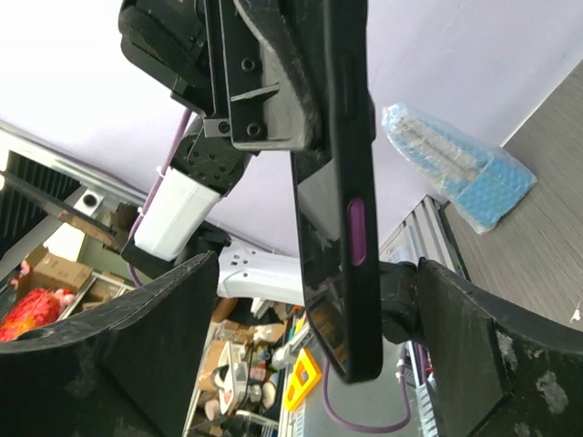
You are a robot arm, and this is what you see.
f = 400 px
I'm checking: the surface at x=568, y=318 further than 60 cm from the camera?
No.
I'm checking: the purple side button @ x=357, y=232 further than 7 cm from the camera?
Yes.
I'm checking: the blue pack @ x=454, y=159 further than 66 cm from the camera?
No.
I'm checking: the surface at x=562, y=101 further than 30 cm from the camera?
Yes.
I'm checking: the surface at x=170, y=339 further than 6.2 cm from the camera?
Yes.
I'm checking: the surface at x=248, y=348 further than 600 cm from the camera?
No.
